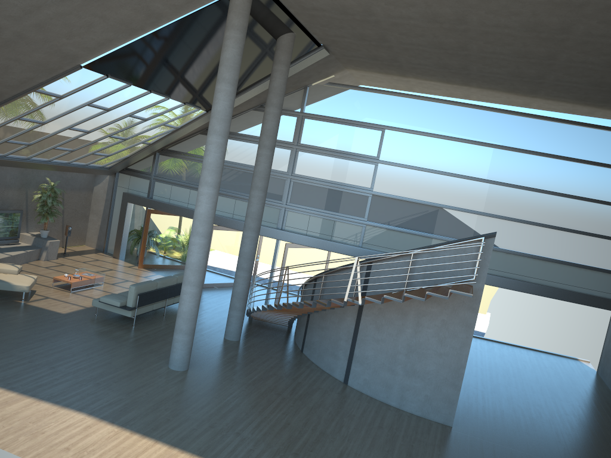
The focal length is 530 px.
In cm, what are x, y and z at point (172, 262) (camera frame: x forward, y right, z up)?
(1808, -454, -115)

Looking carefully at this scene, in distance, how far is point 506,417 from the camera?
10.6m

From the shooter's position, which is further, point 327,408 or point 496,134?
point 496,134

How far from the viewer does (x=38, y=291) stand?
12.9m

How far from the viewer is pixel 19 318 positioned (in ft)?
35.9

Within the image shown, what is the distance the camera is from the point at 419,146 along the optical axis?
1471 centimetres

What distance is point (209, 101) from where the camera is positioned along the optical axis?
1416 cm

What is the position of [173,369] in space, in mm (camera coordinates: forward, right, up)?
(9821, -2453, -2608)

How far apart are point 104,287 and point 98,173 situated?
198 inches

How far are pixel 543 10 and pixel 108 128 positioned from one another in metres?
10.6

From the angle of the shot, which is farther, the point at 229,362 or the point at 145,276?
the point at 145,276

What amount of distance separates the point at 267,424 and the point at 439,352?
3.39m

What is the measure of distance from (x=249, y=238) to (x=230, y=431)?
4.75 m

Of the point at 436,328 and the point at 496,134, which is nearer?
the point at 436,328

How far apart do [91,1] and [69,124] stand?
5.38 metres

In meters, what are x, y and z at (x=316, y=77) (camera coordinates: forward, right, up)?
(14.84, 0.31, 4.26)

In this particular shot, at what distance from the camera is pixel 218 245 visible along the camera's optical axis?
53.8ft

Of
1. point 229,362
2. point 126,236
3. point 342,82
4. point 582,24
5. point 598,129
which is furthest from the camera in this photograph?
point 126,236

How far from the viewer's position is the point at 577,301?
14107mm

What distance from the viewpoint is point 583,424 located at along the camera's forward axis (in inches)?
432

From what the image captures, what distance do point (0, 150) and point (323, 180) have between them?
8471mm

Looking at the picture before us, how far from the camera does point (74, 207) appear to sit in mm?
18321

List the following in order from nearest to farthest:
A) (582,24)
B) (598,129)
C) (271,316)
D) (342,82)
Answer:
1. (582,24)
2. (271,316)
3. (598,129)
4. (342,82)
